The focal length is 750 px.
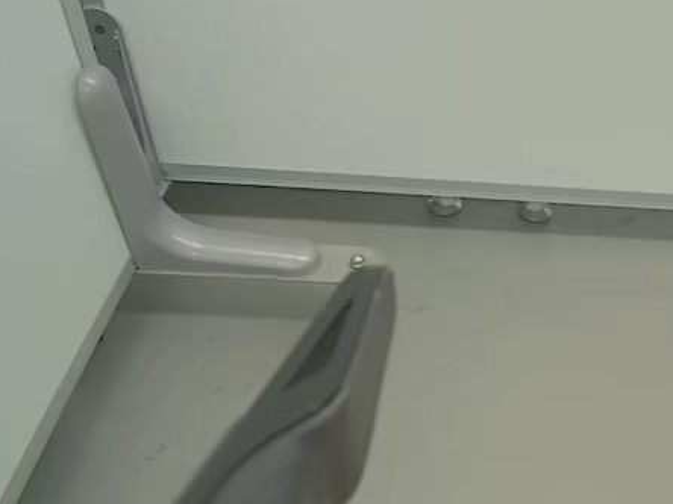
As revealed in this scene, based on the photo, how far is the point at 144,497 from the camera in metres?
0.608

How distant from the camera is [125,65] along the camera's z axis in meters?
0.702

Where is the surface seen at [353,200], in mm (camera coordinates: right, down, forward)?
(22, -59, 855)

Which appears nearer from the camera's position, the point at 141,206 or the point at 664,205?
the point at 141,206

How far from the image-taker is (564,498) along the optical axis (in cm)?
56.8

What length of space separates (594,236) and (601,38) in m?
0.253

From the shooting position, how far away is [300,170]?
76.3cm

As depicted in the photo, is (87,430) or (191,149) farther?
(191,149)

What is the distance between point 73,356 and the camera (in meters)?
0.595

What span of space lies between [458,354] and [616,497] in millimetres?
192

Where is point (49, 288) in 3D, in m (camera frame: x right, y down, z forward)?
(-0.190, 0.024, 0.562)

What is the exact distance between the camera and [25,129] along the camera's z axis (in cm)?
51.8

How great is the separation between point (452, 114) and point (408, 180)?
9.2 cm

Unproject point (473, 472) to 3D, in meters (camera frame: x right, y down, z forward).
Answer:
(0.110, 0.179, 0.593)

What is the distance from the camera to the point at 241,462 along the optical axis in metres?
0.080

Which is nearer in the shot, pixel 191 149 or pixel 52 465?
pixel 52 465

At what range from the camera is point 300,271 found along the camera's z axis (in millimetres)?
671

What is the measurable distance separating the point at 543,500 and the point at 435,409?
122 millimetres

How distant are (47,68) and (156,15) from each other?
16.1cm

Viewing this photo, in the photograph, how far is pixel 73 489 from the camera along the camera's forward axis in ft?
2.033

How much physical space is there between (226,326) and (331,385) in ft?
2.127
